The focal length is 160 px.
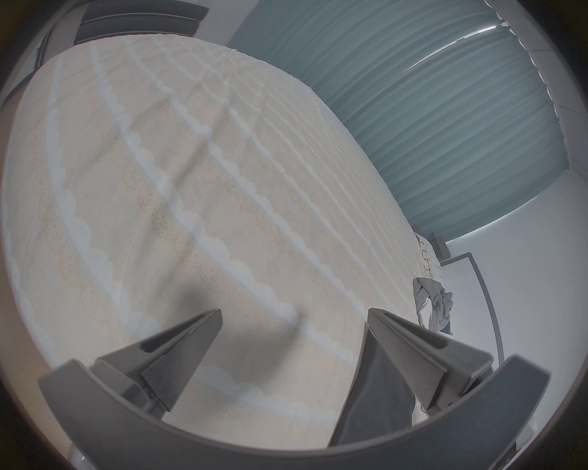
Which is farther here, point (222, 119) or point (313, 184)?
point (313, 184)

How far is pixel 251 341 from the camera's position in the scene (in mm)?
109

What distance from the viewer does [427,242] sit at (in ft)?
3.741

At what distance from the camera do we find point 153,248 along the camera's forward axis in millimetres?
89

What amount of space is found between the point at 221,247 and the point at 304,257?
0.096 metres

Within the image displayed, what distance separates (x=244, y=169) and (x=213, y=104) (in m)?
0.128

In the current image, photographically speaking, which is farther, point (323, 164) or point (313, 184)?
point (323, 164)

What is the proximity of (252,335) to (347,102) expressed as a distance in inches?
65.48

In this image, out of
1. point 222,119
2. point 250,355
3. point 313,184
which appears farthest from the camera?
point 313,184

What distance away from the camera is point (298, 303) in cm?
15.4

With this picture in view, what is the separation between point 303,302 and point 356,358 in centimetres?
12.6

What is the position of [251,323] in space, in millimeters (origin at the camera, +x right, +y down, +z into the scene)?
(-34, 72, 116)

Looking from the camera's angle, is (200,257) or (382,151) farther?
(382,151)

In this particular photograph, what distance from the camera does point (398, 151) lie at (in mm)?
1154

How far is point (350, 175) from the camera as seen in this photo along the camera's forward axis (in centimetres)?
44.5

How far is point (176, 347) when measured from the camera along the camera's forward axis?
0.047 metres

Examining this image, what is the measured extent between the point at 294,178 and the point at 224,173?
0.112 m

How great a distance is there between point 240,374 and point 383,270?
0.352 metres

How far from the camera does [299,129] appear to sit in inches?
13.46

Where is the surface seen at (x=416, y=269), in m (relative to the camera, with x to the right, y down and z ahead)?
(0.655, 0.183, 0.697)

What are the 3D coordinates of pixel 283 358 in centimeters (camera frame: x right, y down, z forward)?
(-0.8, 11.0, 11.8)

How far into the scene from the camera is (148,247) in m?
0.087

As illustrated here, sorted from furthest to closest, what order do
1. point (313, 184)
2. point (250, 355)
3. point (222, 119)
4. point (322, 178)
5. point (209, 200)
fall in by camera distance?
point (322, 178) → point (313, 184) → point (222, 119) → point (209, 200) → point (250, 355)
